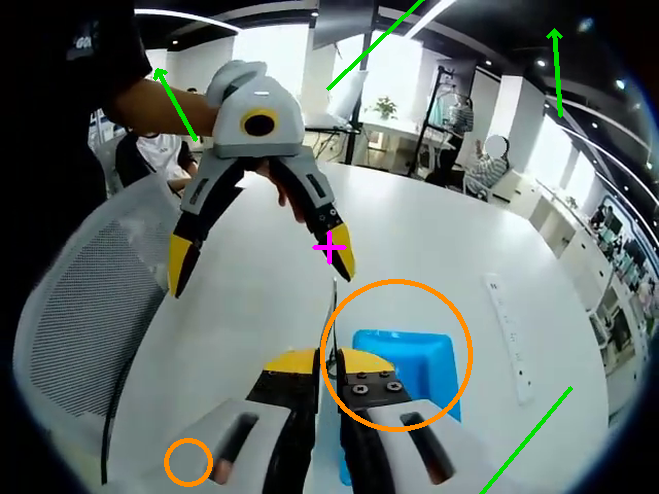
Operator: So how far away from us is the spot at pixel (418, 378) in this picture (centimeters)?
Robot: Depth: 22.5 centimeters.
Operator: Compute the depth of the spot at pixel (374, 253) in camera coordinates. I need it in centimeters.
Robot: Approximately 39.3 centimeters.
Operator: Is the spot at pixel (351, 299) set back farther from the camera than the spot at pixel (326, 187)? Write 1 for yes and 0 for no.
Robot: 1
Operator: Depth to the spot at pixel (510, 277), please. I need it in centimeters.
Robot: Maybe 39.6 centimeters.
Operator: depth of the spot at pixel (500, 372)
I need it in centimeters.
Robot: I'd estimate 22.5 centimeters.
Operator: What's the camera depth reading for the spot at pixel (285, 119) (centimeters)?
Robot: Close to 14.4 centimeters.
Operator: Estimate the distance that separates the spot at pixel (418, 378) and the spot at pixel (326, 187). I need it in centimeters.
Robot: Looks like 25.1 centimeters.
